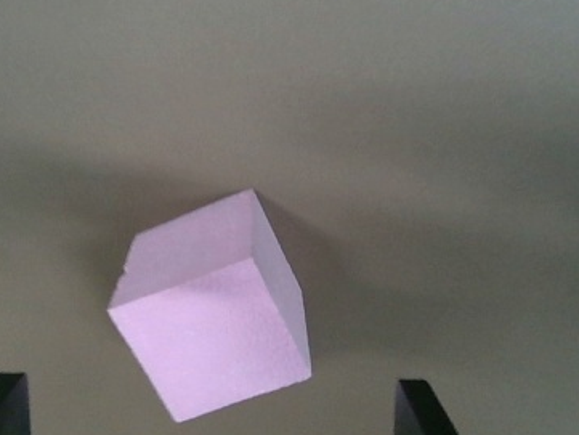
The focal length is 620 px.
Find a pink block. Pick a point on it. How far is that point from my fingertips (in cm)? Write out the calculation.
Where the fingertips would meet: at (213, 410), depth ~ 16.4 cm
Pink block: at (206, 308), depth ~ 23.2 cm
Forward = object depth - fingertip depth = 23.2 - 16.4 = 6.8 cm
Right of the fingertips ~ -0.7 cm
Down from the fingertips ~ -1.2 cm
Straight-line distance = sqrt(forward**2 + right**2 + down**2) = sqrt(6.8**2 + (-0.7)**2 + (-1.2)**2) = 6.9 cm
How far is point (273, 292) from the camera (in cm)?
23.7
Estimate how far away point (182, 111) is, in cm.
26.7
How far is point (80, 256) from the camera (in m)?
0.294
